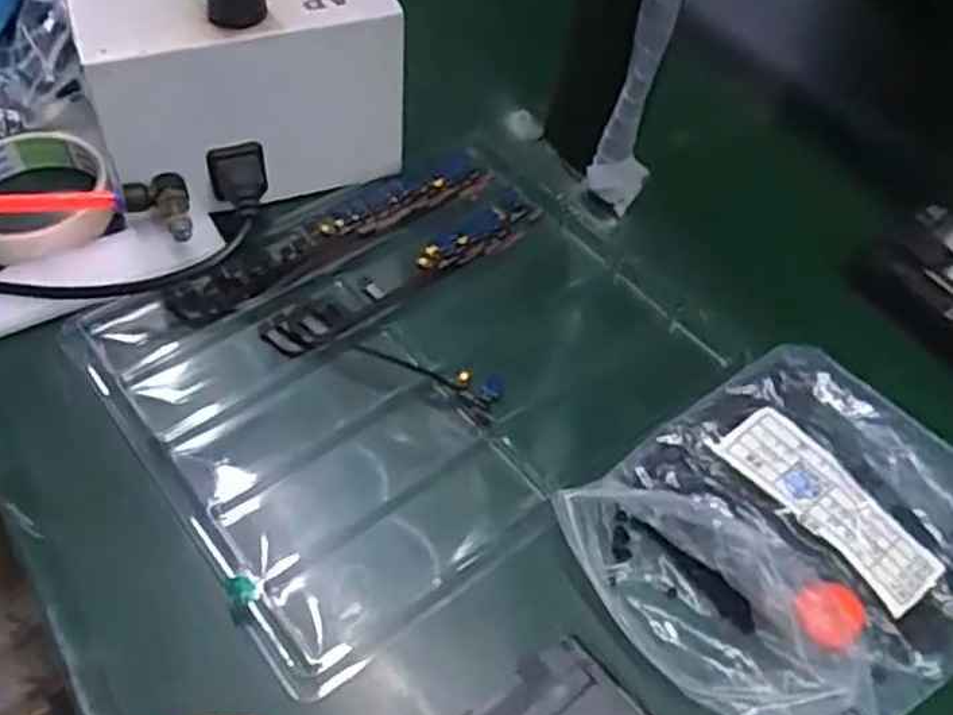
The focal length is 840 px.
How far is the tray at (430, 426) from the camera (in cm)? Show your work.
Endpoints: (226, 608), (639, 286)
Real size ≈ 26.2 cm
Size in the image = sqrt((639 - 226)^2 + (608 - 286)^2) = 524 px
Depth = focal length * real size / size in the image = 840 * 26.2 / 524 = 42.0 cm
